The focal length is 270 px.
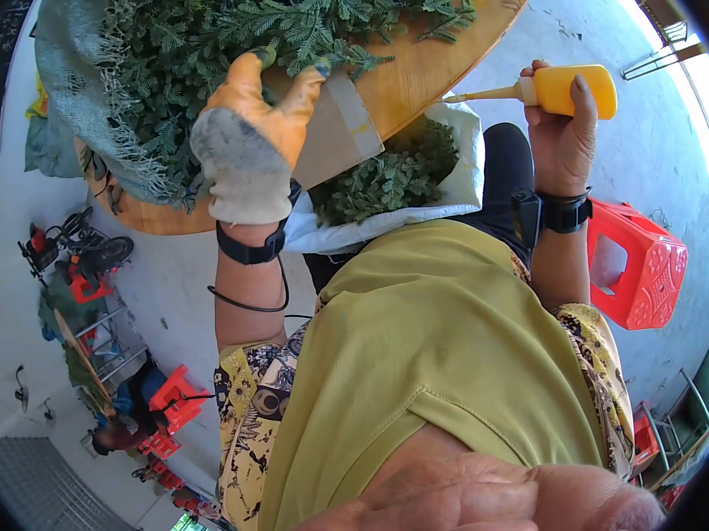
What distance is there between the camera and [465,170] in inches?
15.30

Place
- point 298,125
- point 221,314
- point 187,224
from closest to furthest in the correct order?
point 298,125
point 221,314
point 187,224

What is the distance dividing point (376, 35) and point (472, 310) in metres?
0.31

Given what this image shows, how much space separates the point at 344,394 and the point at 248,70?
0.26 meters

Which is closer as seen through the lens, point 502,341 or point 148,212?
point 502,341

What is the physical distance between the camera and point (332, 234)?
1.633ft

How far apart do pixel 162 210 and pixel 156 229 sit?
46mm

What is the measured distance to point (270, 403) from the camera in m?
0.23

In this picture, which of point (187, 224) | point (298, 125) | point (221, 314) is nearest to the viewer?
point (298, 125)

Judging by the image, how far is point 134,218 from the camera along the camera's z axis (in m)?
0.46

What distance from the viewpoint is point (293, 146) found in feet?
0.64

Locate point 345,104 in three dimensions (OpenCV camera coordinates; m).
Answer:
(-0.008, -0.180, 0.269)

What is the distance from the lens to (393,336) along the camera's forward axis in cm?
24.2

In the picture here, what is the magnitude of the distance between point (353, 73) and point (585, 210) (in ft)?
0.98

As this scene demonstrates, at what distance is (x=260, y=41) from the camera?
7.96 inches

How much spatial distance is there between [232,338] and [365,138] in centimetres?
28.5

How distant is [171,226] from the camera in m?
0.43

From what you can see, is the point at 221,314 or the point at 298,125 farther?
the point at 221,314

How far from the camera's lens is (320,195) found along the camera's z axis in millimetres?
574

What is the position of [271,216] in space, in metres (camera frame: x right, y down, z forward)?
(-0.067, -0.039, 0.211)

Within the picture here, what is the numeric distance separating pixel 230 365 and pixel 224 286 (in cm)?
9.0

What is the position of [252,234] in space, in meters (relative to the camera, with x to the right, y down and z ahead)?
(-0.087, -0.026, 0.220)
